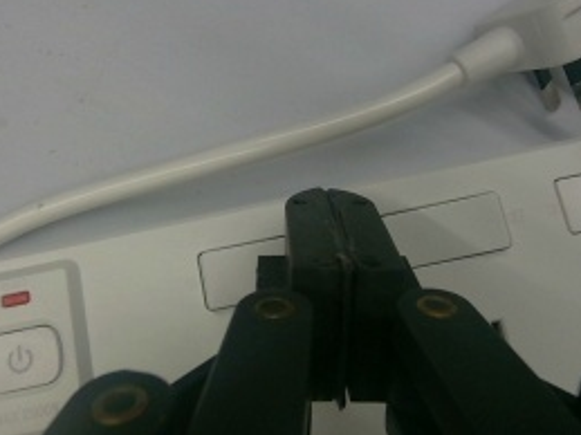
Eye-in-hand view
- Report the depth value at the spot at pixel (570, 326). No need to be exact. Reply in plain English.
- Close to 11cm.
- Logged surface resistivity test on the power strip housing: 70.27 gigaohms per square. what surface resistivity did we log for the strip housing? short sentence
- The logged surface resistivity is 70.27 gigaohms per square.
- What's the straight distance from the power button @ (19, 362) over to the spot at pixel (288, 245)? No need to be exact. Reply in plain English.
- About 7cm, straight-line.
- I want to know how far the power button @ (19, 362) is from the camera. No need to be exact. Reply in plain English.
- About 11cm.
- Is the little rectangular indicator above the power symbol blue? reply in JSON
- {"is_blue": false, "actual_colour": "red"}
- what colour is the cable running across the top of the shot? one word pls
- White
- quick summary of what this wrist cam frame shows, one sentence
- A dark gripper with its fingers together is over a white power strip with a power button, and a white cable lies behind it on a pale surface.
